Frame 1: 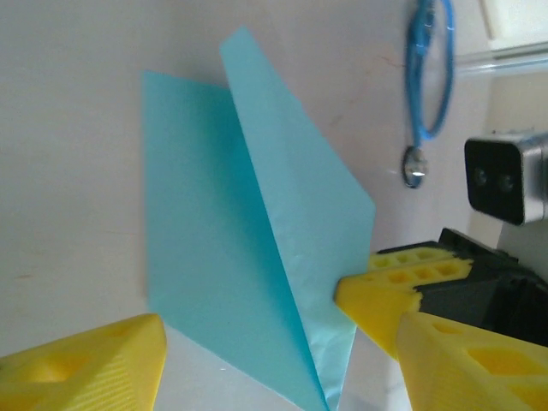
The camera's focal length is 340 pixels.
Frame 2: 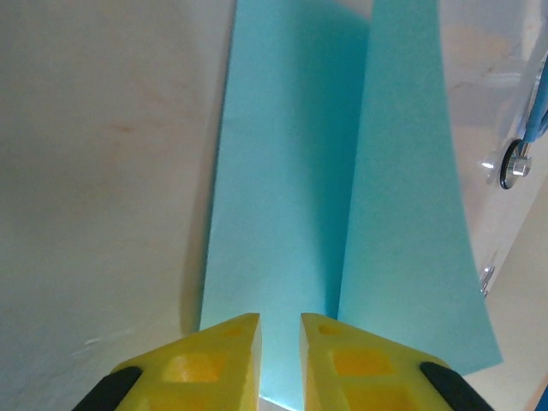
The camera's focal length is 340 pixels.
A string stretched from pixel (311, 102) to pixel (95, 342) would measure 3 inches.
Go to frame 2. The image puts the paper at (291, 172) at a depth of 4 inches.
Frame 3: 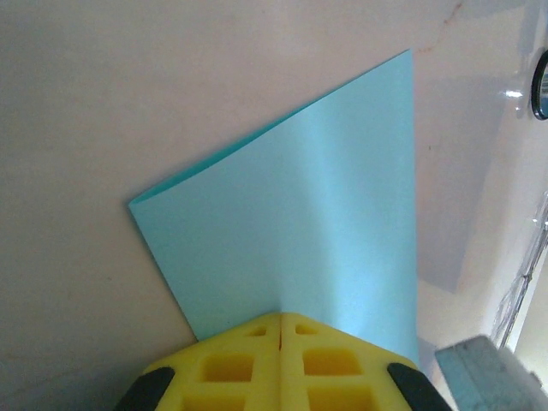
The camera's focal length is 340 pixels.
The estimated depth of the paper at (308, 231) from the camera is 4 inches.
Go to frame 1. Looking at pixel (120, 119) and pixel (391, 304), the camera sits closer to pixel (120, 119).
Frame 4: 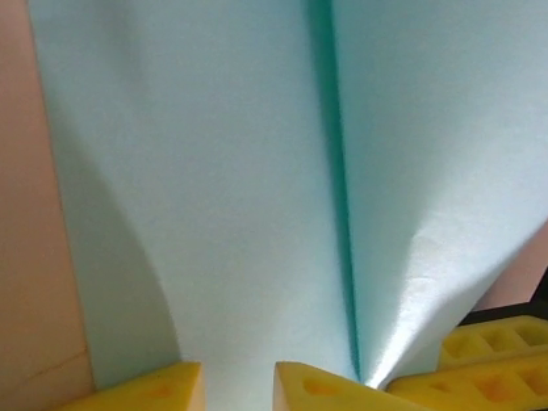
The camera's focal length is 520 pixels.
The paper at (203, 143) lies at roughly 3 inches from the camera.
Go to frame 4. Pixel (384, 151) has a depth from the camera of 4 inches.
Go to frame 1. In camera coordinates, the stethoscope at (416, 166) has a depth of 14 inches.
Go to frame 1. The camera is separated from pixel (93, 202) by 5 inches.
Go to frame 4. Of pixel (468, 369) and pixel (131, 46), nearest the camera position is pixel (131, 46).
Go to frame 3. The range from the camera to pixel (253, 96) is 3 inches.
